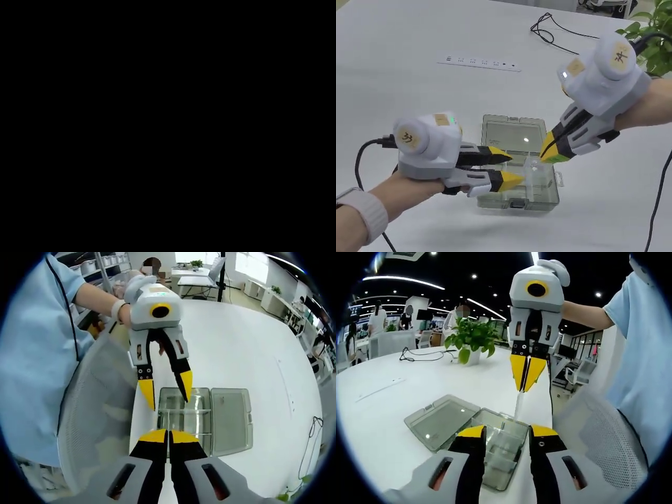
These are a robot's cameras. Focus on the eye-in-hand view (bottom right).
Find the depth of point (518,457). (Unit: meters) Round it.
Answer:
About 0.15 m.
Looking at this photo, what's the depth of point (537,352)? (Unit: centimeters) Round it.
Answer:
About 14 cm.
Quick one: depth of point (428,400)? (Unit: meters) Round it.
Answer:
About 0.27 m.
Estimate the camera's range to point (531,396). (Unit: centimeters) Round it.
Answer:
About 47 cm.
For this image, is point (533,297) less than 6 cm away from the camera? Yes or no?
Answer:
No.
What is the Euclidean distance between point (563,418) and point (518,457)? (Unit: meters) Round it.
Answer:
About 0.22 m.
